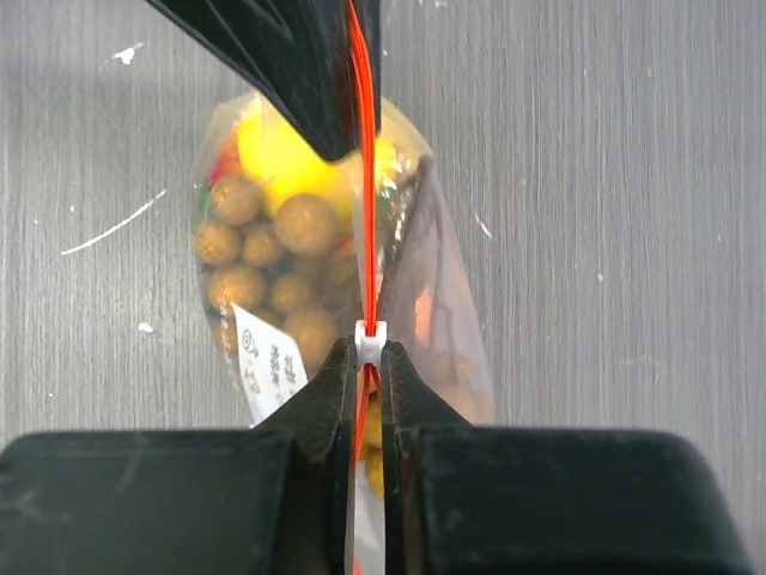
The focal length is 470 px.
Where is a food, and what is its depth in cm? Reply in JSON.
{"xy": [281, 228], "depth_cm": 20.3}
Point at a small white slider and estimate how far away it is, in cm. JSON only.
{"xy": [370, 342], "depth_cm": 13.9}
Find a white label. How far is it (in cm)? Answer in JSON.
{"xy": [273, 359], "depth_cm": 19.9}
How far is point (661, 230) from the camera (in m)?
0.440
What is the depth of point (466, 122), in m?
0.389
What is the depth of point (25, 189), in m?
0.308
